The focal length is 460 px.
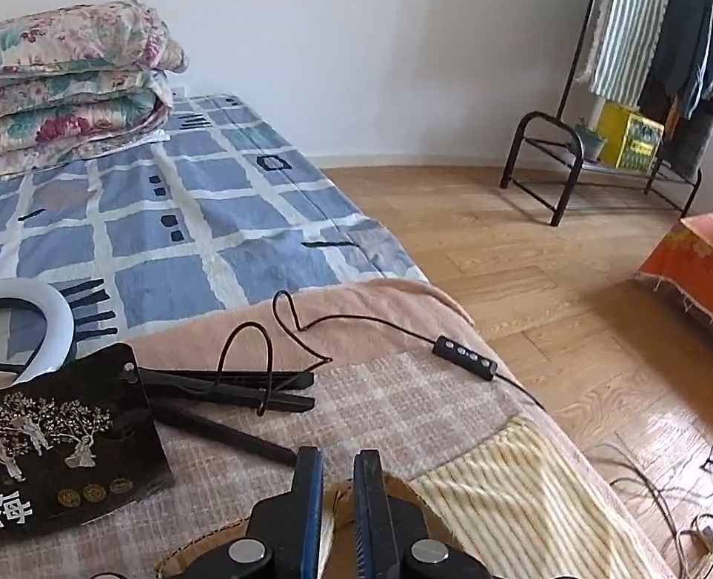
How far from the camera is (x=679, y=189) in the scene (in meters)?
2.369

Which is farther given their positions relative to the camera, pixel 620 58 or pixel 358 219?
pixel 620 58

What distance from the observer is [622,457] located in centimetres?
79.4

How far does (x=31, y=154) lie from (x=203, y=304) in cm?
62.2

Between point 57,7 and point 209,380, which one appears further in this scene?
point 57,7

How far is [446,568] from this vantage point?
0.066 metres

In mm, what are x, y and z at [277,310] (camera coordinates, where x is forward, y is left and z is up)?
(478, 83, -22)

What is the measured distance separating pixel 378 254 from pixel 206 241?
238 mm

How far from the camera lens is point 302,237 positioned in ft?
2.093

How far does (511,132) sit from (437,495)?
2034mm

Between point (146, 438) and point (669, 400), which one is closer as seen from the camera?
point (146, 438)

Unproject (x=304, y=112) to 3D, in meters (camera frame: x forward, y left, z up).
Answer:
(1.533, 0.176, 0.631)

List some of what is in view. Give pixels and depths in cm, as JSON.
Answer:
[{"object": "black snack bag", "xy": [0, 465], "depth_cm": 19.8}, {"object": "folded quilt", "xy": [22, 95], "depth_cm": 65.0}]

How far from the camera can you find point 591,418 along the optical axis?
34.32 inches

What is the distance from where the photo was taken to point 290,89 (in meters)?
1.450

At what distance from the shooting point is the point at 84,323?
43.9cm

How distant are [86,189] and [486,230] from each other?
120.7 cm

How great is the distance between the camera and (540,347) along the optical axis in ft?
3.395
